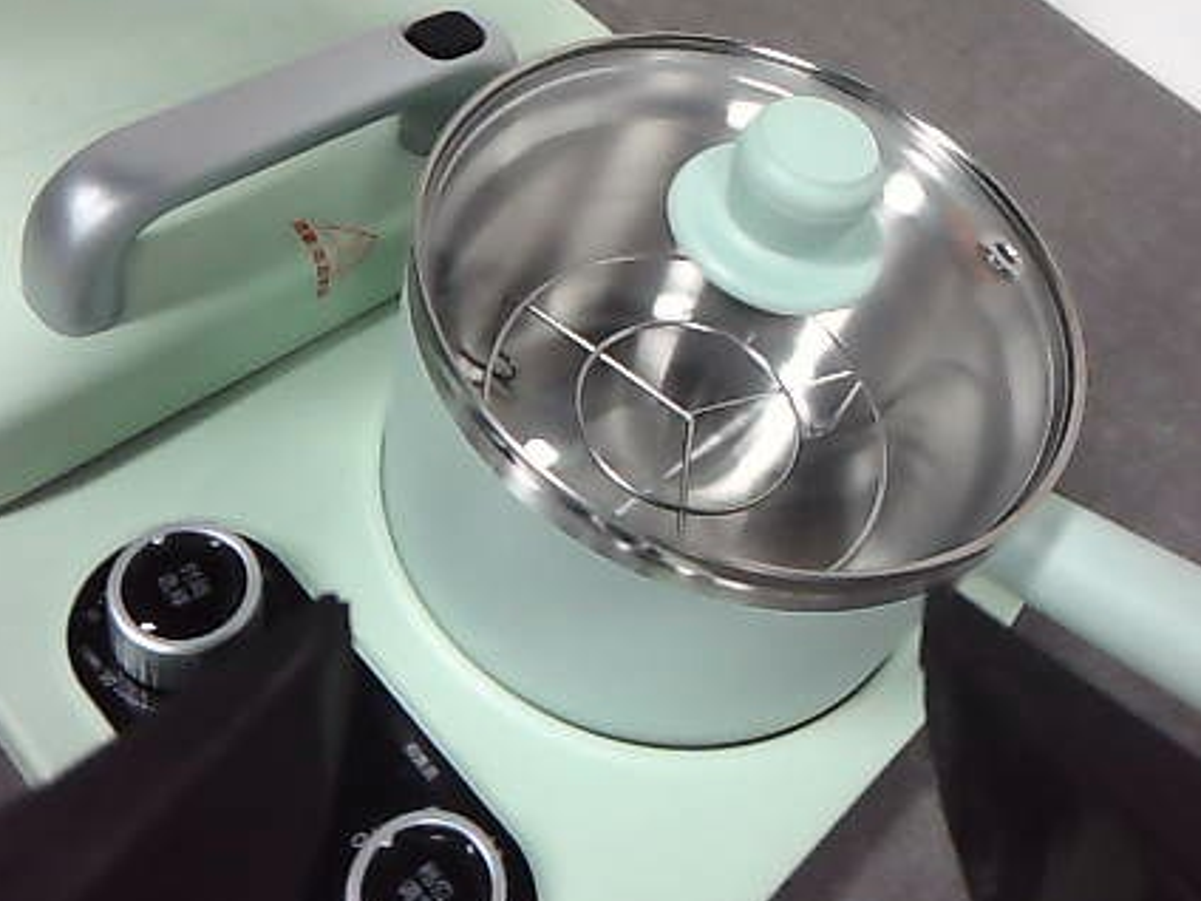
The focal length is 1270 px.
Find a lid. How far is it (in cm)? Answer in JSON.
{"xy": [735, 395], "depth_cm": 34.5}
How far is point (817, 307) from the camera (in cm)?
26.5
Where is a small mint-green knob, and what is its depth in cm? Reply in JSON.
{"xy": [771, 211], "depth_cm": 25.8}
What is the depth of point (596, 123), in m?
0.33
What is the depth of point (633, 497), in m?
0.31
